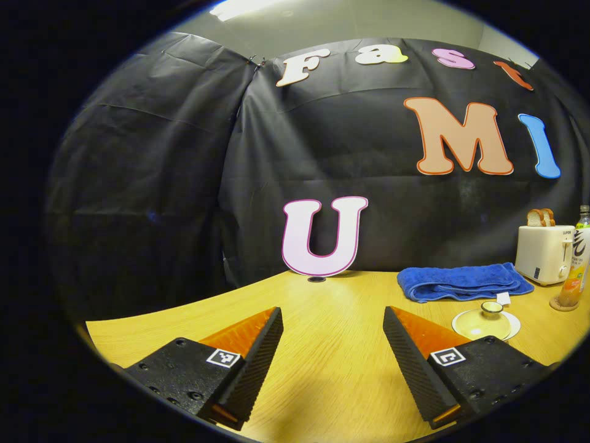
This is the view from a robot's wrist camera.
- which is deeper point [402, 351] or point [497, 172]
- Point [497, 172].
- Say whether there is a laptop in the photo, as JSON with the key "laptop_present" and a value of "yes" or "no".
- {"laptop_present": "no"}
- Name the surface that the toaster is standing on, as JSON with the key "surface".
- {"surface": "wooden table"}
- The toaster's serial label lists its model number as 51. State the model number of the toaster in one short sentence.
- The toaster's model number is 51.
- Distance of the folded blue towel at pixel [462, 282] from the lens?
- 0.301 meters.
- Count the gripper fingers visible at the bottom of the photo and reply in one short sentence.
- There are two gripper fingers.
